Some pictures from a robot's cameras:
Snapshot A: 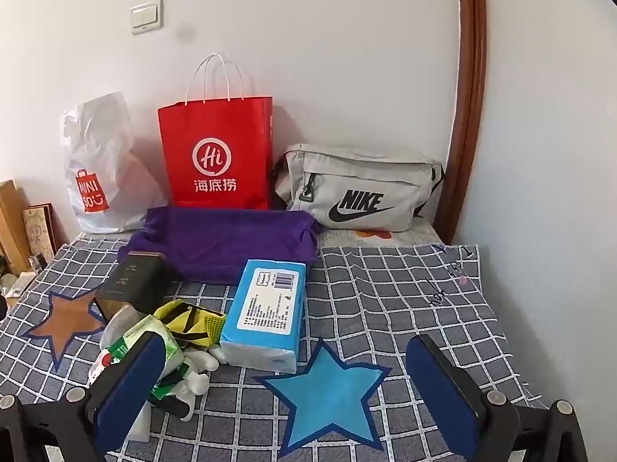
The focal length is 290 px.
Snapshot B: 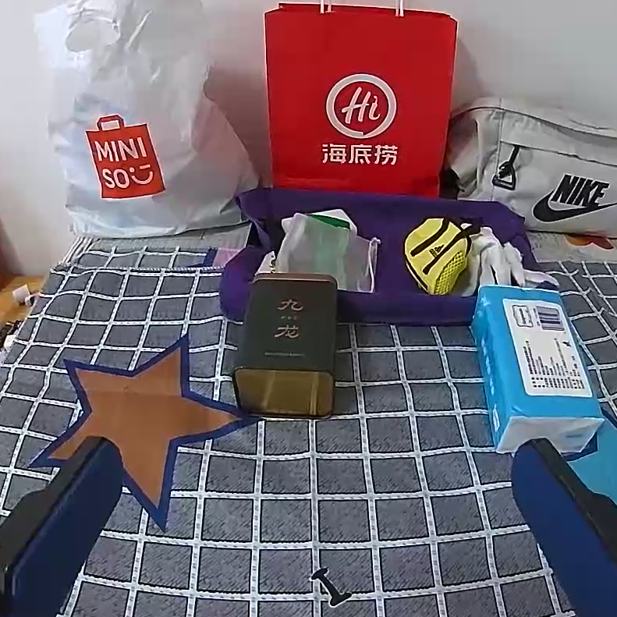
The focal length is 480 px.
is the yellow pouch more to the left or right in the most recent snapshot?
right
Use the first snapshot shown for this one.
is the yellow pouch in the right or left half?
left
